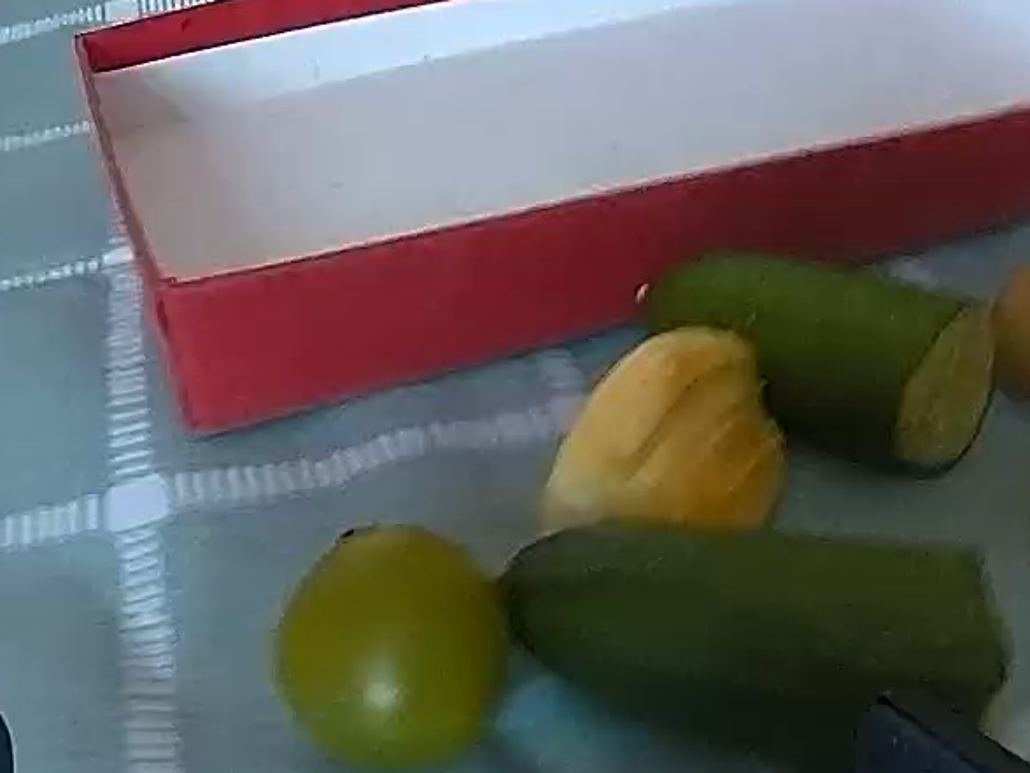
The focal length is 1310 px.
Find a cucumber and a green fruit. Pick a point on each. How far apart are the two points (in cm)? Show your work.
Cucumber: at (874, 368), depth ≈ 22.3 cm
Green fruit: at (388, 637), depth ≈ 17.6 cm
Difference in the image plane ≈ 9.2 cm
Depth difference = 22.3 - 17.6 = 4.7 cm
Distance = √(difference in the image plane² + depth difference²) = √(9.2² + 4.7²) = 10.3 cm
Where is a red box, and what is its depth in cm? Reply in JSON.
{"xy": [409, 170], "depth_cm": 35.2}
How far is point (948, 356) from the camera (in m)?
0.221
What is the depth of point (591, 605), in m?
0.184
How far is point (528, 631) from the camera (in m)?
0.189
